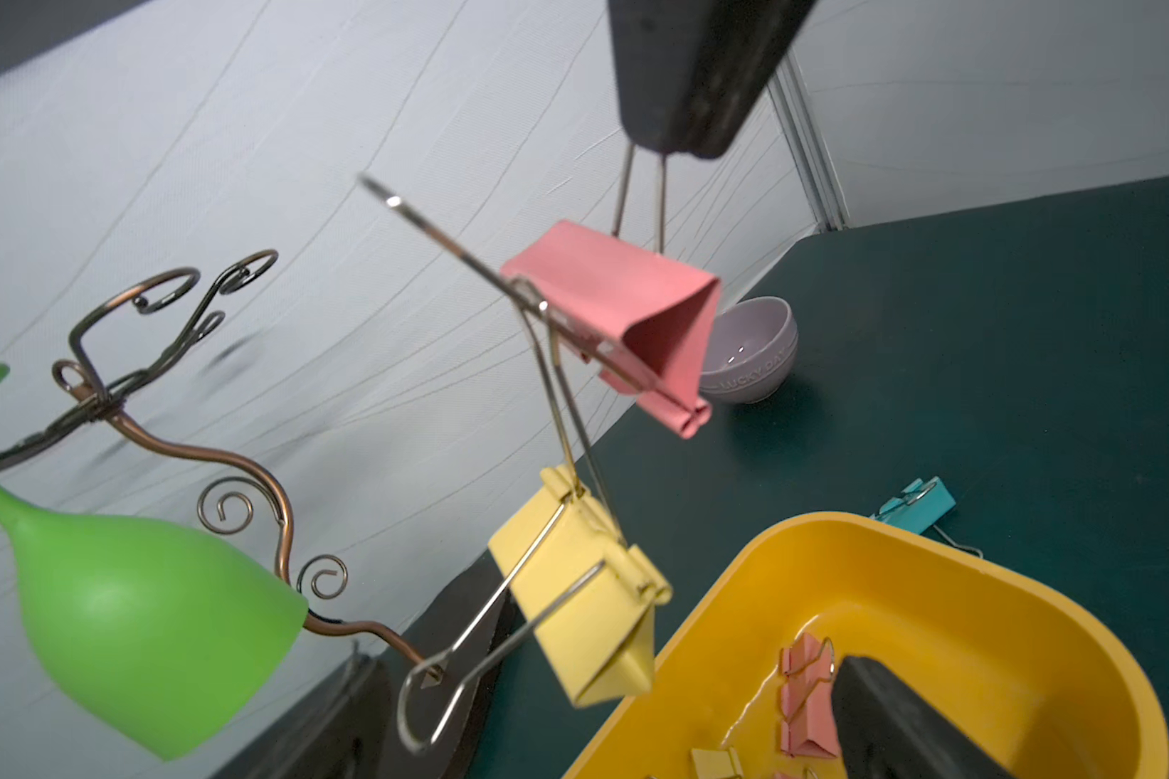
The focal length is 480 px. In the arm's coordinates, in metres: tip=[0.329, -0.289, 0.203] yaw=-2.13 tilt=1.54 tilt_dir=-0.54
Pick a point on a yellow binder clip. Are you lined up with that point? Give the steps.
Yellow binder clip: at (585, 599)
Where the gripper would land if it went straight down: (611, 683)
Gap right in the picture ≈ 0.001 m
Gap up in the picture ≈ 0.009 m
Picture right, in the arm's axes = (cos(yaw), sin(yaw)) = (cos(-2.13), sin(-2.13)) = (-0.531, -0.848)
Picture up, in the arm's axes = (-sin(yaw), cos(yaw)) = (0.848, -0.531)
Move = gap right × picture right + gap up × picture up = 0.001 × (-0.531, -0.848) + 0.009 × (0.848, -0.531) = (0.007, -0.006) m
New position = tip + move = (0.329, -0.289) + (0.007, -0.006) = (0.336, -0.295) m
Distance to move = √(0.007² + (-0.006)²) = 0.009 m
Lined up (within 0.02 m)? 0.009 < 0.02, so yes
